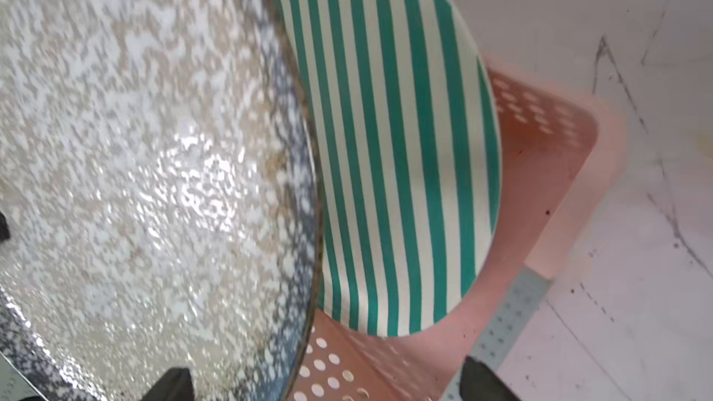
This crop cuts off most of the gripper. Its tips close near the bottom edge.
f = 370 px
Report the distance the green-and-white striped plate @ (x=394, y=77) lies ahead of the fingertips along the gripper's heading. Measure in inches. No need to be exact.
about 6 in
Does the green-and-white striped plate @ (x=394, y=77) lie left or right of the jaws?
right
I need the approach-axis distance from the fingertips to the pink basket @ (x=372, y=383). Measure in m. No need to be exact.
about 0.11 m
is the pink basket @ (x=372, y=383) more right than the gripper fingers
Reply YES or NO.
YES
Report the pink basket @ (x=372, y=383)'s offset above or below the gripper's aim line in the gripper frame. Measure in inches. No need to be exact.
down by 6 in
